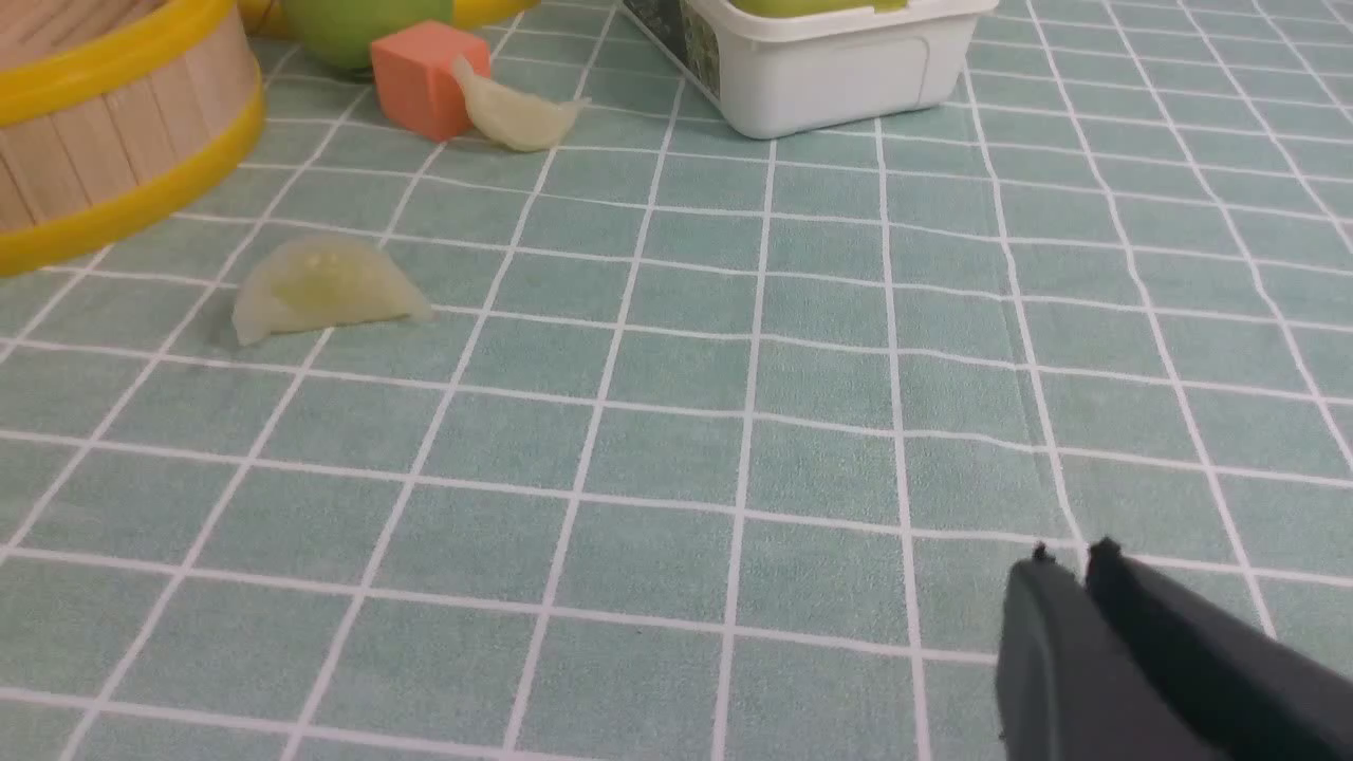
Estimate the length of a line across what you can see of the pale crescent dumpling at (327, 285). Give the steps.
True span ≈ 3.1 cm
Edges: (320, 234), (333, 326)
Apparent span = sqrt((333 - 320)^2 + (326 - 234)^2) = 93 px
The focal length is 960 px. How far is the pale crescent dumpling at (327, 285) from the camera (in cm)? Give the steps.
Depth = focal length * true span / apparent span = 960 * 3.1 / 93 = 32.0 cm
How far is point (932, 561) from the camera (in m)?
0.268
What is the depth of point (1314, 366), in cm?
34.0
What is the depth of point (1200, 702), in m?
0.083
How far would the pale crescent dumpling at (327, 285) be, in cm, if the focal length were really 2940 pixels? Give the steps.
Depth = focal length * true span / apparent span = 2940 * 3.1 / 93 = 98.0 cm
